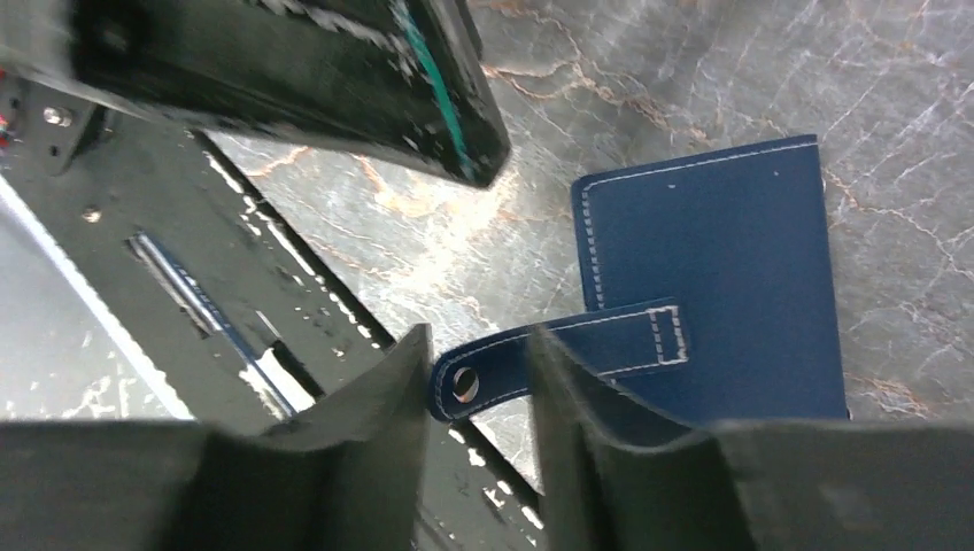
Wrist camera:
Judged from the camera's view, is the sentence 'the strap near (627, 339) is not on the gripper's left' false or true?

True

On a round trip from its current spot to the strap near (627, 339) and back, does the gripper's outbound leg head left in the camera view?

No

